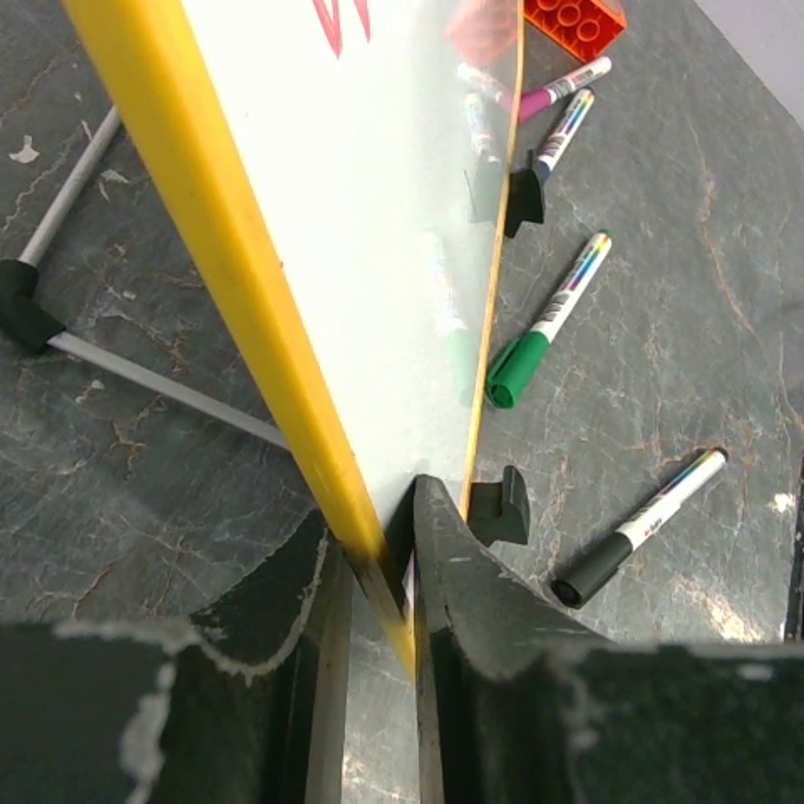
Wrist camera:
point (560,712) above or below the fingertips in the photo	below
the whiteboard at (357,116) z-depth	4 in
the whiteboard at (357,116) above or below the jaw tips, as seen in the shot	above
